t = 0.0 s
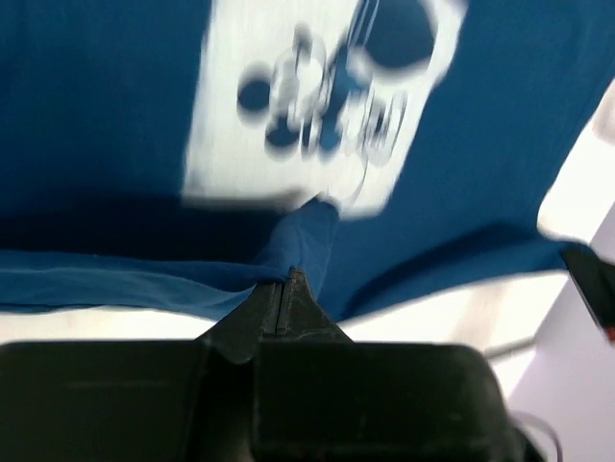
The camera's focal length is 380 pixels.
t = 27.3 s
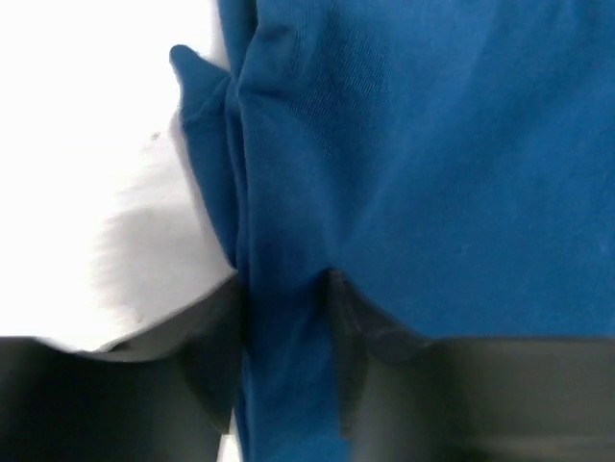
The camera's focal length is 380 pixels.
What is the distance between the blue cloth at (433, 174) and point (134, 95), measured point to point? 11.6 centimetres
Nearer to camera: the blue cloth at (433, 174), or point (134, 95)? Point (134, 95)
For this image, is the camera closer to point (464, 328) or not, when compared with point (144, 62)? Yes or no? No
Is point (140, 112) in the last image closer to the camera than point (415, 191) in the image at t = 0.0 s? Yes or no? Yes
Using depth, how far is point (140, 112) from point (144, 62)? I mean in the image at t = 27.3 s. 1.6 centimetres
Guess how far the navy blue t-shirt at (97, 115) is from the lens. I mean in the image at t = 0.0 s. 20.0 centimetres
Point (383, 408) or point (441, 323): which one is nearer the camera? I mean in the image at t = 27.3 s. Point (383, 408)
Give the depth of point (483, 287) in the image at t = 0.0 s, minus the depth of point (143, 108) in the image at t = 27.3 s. 39.3 centimetres
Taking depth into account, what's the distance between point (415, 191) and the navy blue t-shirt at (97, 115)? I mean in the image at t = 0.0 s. 26.8 centimetres
